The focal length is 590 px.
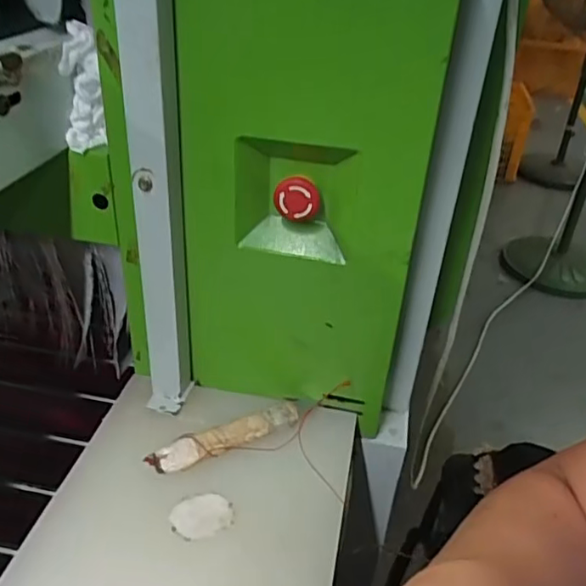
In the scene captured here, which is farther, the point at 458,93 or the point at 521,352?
the point at 521,352

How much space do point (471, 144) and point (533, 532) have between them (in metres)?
0.299

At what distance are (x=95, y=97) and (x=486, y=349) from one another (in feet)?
5.235

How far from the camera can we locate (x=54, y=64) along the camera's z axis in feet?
1.479

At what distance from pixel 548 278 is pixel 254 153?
1.968 metres

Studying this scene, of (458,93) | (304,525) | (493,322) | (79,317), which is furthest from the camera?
(493,322)

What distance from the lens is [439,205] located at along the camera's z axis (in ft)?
1.634

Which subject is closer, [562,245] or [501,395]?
[501,395]

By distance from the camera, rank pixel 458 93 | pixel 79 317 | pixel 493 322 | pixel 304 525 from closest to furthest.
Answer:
pixel 458 93 → pixel 304 525 → pixel 79 317 → pixel 493 322

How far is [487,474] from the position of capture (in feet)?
2.723

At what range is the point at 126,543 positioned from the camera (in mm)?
467

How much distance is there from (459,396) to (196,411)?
1.277m

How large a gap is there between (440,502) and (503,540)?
0.527 m

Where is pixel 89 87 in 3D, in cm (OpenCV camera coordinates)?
(-16.2, -16.3, 47.0)

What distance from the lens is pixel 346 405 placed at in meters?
0.589

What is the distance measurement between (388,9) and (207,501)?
15.28 inches

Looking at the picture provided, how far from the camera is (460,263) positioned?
0.612 metres

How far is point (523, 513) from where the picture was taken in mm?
355

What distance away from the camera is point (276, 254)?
0.512 m

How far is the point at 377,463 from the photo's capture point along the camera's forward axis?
2.032 ft

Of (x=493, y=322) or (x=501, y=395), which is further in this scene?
(x=493, y=322)

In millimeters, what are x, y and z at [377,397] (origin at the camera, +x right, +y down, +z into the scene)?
(83, 103, 584)

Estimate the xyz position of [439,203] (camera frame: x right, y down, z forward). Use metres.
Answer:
(0.123, -0.075, 0.496)
